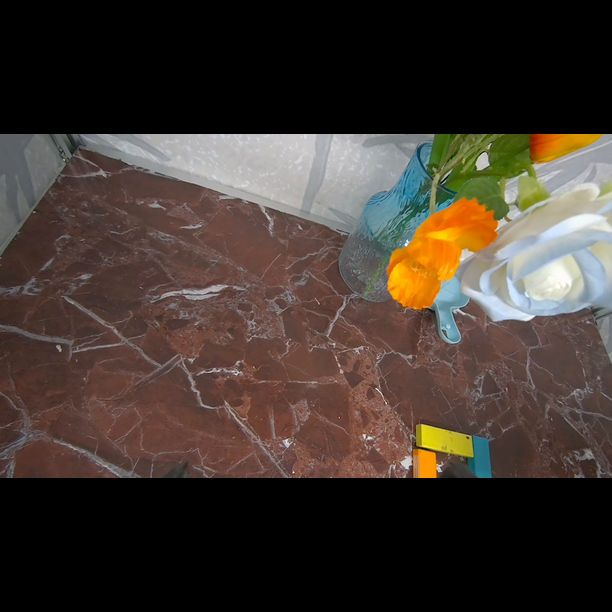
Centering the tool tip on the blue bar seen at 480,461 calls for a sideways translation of 24 centimeters to the right.
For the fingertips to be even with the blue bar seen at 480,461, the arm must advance 19 centimeters.
